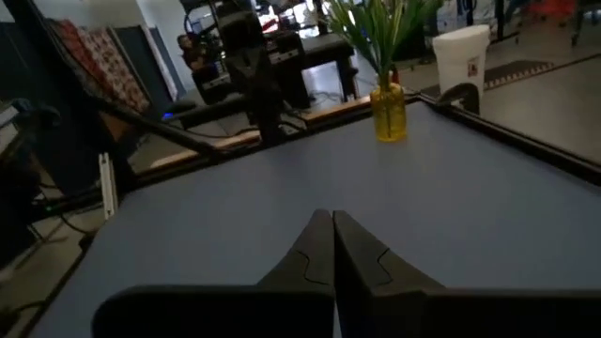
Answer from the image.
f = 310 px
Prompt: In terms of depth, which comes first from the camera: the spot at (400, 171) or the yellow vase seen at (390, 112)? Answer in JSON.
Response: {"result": "spot at (400, 171)"}

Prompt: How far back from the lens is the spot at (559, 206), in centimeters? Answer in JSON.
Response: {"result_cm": 34.9}

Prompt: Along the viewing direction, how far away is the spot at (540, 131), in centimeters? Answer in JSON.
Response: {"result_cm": 200.9}

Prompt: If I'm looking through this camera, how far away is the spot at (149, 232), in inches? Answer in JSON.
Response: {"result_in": 20.6}

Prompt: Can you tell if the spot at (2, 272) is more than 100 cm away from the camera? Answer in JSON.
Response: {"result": true}

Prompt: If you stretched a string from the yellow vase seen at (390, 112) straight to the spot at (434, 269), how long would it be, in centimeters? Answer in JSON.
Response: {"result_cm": 33.6}

